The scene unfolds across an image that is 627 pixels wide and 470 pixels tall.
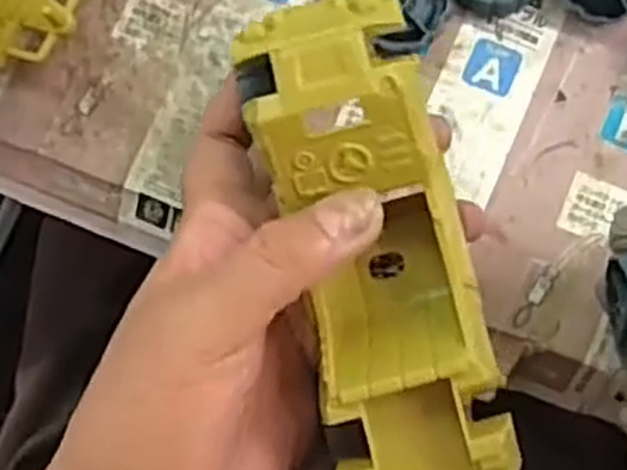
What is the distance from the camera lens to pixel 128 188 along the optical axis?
14.93 inches

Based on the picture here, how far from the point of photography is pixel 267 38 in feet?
0.927

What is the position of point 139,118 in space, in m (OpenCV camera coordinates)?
(-0.064, -0.046, 0.377)

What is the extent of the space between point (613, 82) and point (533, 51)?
0.035 m

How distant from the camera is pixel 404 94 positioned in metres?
0.272

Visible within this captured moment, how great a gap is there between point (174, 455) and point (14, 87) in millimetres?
183

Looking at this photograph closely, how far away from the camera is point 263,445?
0.978 ft

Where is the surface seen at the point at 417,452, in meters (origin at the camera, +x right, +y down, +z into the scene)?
(0.033, 0.066, 0.278)

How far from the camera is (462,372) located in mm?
266

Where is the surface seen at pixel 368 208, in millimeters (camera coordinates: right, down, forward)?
(18, -8, 280)

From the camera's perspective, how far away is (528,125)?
0.352 meters

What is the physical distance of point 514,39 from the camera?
1.168 feet

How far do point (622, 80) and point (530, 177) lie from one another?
0.054m

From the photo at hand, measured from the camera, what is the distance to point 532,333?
34.8 centimetres

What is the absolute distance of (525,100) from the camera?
35.3 cm
